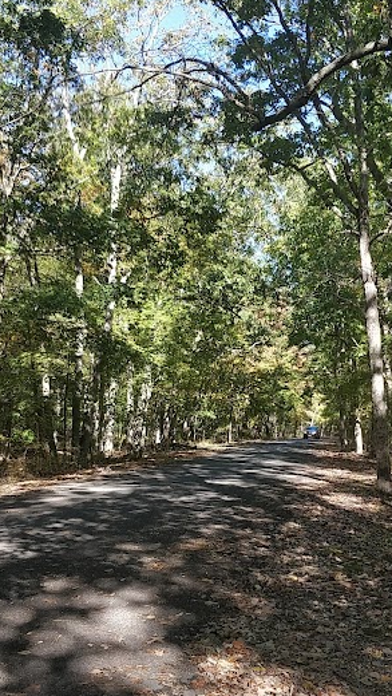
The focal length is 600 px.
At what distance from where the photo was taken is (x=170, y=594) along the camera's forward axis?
5759mm

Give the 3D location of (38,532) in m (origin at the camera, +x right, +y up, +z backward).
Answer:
(-2.05, -2.39, -7.76)

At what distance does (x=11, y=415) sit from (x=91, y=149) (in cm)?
842

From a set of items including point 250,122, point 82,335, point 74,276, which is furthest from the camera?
point 74,276

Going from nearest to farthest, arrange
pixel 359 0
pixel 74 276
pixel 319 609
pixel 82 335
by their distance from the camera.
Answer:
1. pixel 319 609
2. pixel 359 0
3. pixel 82 335
4. pixel 74 276

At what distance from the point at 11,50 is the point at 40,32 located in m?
1.29

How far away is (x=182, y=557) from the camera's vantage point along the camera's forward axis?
22.6 feet

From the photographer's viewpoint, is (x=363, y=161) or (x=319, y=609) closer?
(x=319, y=609)

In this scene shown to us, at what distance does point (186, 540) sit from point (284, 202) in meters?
22.0

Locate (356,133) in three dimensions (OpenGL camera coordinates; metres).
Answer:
(3.23, 4.30, -12.27)

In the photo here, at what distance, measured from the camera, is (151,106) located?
11.8m

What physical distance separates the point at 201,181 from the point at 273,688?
10959 millimetres

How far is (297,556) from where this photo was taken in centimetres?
736

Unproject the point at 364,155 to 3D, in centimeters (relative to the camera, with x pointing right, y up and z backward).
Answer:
(357, 405, -1287)

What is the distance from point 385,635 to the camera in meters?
5.37

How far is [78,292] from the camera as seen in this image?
55.5 feet

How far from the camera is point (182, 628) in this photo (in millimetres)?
5097

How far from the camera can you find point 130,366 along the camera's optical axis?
1941cm

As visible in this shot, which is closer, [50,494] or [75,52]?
[50,494]

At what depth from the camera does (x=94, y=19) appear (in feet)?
51.0

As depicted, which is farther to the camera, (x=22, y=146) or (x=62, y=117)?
(x=62, y=117)

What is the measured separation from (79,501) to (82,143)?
12.0 metres

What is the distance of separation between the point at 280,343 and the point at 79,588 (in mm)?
31141
